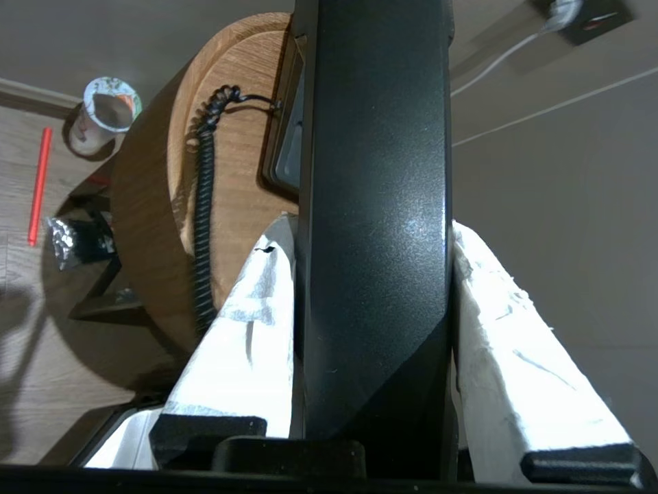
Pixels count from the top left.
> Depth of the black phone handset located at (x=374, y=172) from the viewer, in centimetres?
9.5 cm
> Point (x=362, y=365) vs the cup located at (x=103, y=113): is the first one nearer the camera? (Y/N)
Y
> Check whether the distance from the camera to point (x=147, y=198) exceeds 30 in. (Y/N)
N
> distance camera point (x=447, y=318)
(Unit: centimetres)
9.0 cm
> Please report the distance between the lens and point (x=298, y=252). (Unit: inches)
3.7 in
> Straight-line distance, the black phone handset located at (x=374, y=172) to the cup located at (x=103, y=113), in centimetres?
85.1 cm
